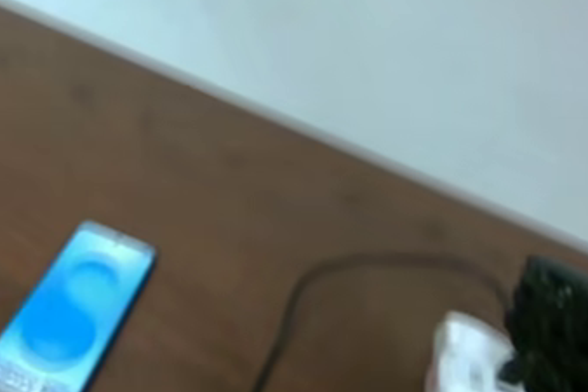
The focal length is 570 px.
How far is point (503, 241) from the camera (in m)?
0.617
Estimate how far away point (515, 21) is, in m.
0.543
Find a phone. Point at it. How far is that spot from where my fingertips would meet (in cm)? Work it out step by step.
Where the fingertips would meet: pixel (210, 325), depth ≈ 9.5 cm
Phone: pixel (37, 366), depth ≈ 39.4 cm
Ahead = object depth - fingertip depth = 39.4 - 9.5 = 29.9 cm
Right of the fingertips ≈ -12.2 cm
Down from the fingertips ≈ 13.9 cm
Distance = sqrt(ahead^2 + right^2 + down^2) = sqrt(29.9^2 + (-12.2)^2 + 13.9^2) = 35.2 cm
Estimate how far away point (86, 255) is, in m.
0.473
